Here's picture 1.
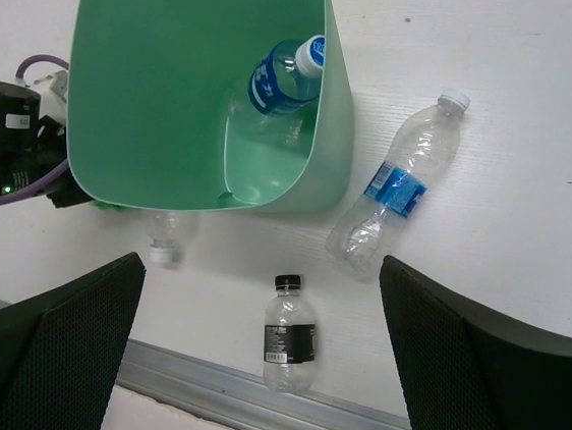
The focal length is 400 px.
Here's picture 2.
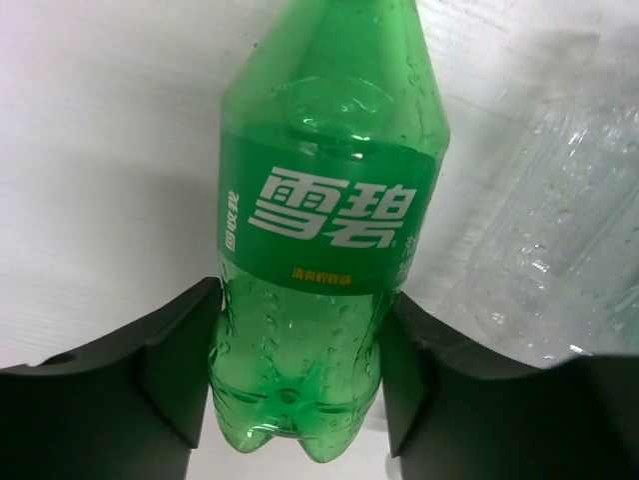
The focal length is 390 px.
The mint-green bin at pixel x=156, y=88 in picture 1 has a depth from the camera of 15.8 inches.
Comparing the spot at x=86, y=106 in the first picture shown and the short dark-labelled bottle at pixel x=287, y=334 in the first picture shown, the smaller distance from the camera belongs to the spot at x=86, y=106 in the first picture shown.
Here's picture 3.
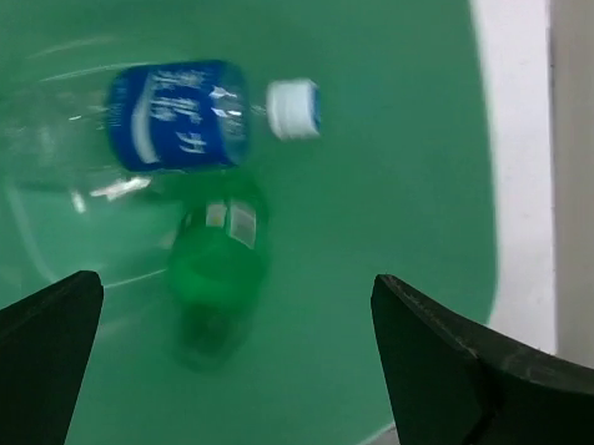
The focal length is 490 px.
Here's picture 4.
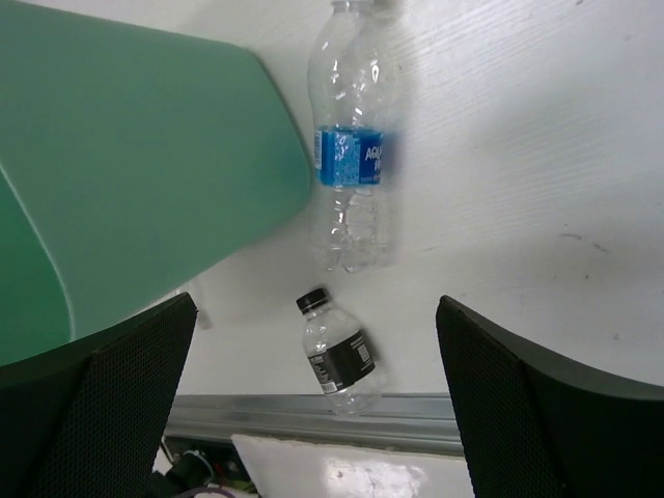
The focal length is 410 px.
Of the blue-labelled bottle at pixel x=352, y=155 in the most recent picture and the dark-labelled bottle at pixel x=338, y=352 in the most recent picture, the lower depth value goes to the blue-labelled bottle.
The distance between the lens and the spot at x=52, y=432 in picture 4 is 2.9 inches.
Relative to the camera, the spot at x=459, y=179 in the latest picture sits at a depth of 13.4 inches.
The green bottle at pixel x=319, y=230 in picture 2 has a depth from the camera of 3.7 inches.
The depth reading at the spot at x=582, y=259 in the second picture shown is 6.6 inches.
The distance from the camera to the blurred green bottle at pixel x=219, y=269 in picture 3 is 11.2 inches.
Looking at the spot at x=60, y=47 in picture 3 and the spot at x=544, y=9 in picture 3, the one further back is the spot at x=544, y=9 in picture 3.
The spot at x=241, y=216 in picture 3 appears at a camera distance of 11.9 inches.
